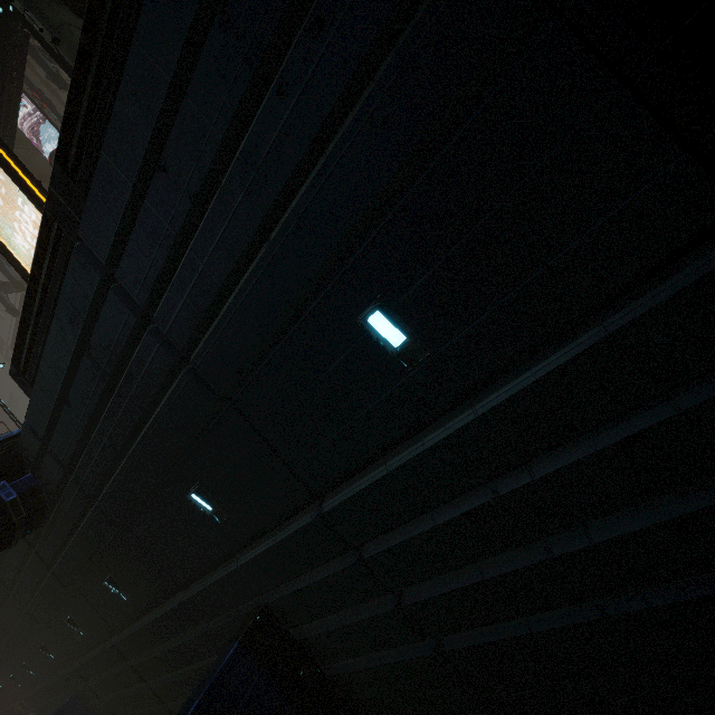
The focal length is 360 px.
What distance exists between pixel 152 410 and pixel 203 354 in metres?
2.21

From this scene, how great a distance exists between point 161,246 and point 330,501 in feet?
14.9

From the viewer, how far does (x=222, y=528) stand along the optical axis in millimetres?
7320

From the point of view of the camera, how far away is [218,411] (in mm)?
6172

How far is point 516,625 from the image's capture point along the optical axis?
4.89m

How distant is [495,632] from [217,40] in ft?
26.8

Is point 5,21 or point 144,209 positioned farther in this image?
point 5,21

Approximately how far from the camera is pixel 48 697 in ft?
63.2

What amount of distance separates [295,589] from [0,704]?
43.5m

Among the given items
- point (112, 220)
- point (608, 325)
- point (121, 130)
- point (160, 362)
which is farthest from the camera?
point (160, 362)

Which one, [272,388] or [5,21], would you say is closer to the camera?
[272,388]

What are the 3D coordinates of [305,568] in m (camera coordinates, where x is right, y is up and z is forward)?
(-0.91, -3.69, 6.27)

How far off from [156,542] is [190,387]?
5.31 metres

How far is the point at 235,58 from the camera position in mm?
3834

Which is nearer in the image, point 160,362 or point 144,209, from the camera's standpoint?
point 144,209

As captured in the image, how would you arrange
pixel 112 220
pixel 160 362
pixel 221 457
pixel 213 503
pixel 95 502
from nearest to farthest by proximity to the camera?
pixel 112 220, pixel 160 362, pixel 221 457, pixel 213 503, pixel 95 502

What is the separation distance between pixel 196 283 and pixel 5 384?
5673cm

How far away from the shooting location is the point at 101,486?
28.2ft

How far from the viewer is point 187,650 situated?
958 centimetres

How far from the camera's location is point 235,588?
748 cm

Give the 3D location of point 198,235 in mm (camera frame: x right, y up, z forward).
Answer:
(-2147, 1649, 4820)

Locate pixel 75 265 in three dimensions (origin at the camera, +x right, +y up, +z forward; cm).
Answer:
(-482, 158, 611)

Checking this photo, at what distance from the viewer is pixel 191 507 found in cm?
754
